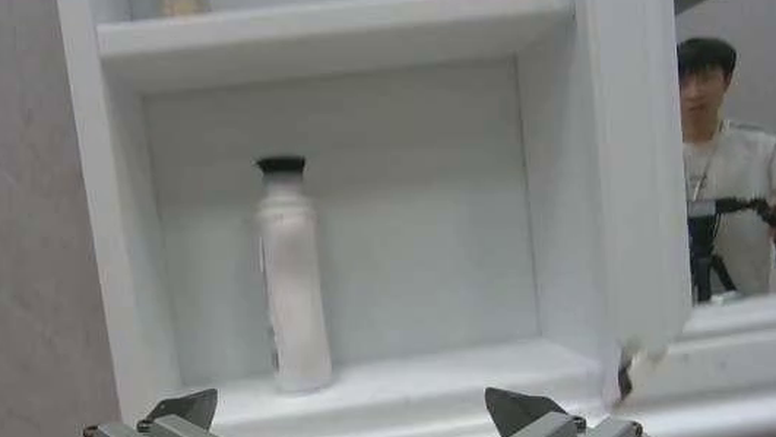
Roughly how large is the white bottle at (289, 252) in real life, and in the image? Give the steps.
Physical size ≈ 14.5 cm
Edges: (279, 157), (304, 390)
Size in the image = √((304 − 279)² + (390 − 157)²) = 234 px
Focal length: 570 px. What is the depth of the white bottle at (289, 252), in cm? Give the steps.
Distance from the camera = focal length × physical size ÷ size in the image = 570 × 14.5 ÷ 234 = 35.3 cm
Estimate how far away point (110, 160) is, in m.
0.301
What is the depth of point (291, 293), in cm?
35.2
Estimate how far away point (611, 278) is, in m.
0.312
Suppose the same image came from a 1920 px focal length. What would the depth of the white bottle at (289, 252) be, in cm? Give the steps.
Distance from the camera = focal length × physical size ÷ size in the image = 1920 × 14.5 ÷ 234 = 119.0 cm
